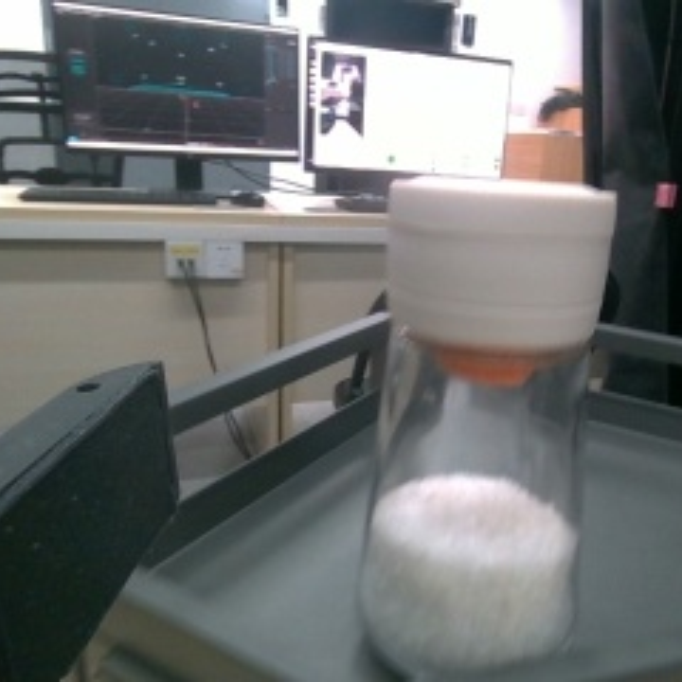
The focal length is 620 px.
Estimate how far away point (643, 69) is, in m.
1.350
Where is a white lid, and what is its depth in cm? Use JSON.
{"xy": [498, 242], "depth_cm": 15.0}
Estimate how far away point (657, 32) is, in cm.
135.7
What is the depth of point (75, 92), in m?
1.600
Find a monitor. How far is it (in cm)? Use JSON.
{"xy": [180, 83], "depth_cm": 167.0}
